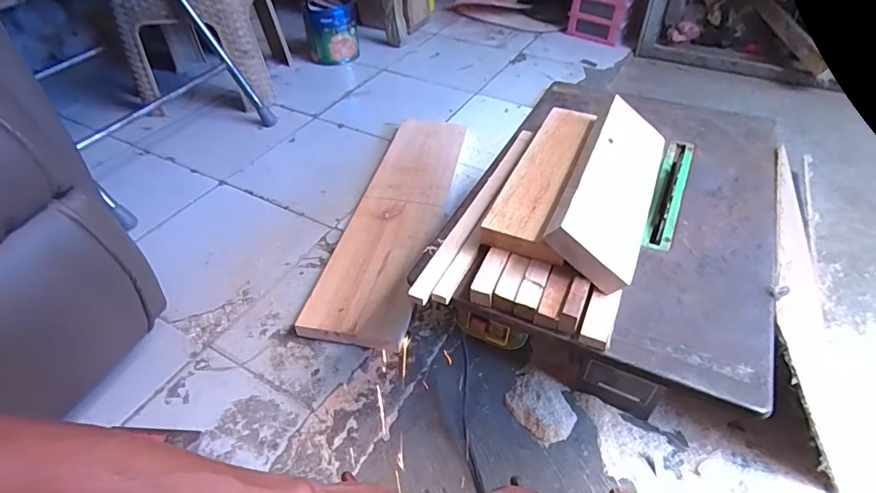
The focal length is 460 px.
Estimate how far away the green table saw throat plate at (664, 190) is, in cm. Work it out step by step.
Endpoints: (681, 142), (655, 250)
True size ≈ 13.4 cm
Size in pixels = sqrt((681 - 655)^2 + (250 - 142)^2) = 111 px
Depth = focal length * true size / size in pixels = 460 * 13.4 / 111 = 55.5 cm
